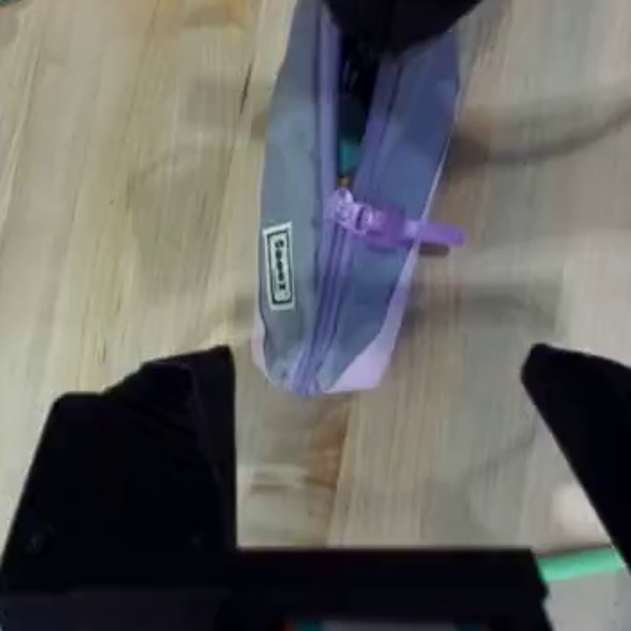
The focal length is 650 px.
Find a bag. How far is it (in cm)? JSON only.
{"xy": [346, 194], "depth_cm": 25.5}
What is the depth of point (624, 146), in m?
0.327
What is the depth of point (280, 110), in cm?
28.6
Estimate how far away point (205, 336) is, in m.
0.372
